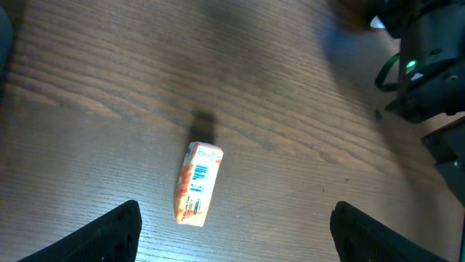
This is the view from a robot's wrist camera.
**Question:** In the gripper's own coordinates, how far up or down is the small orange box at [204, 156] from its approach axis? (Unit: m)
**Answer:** 0.044 meters down.

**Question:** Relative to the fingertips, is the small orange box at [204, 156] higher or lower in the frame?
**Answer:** Higher.

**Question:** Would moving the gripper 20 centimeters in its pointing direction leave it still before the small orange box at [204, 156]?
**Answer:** No.

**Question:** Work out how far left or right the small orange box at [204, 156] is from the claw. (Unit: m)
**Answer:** 0.027 meters left.

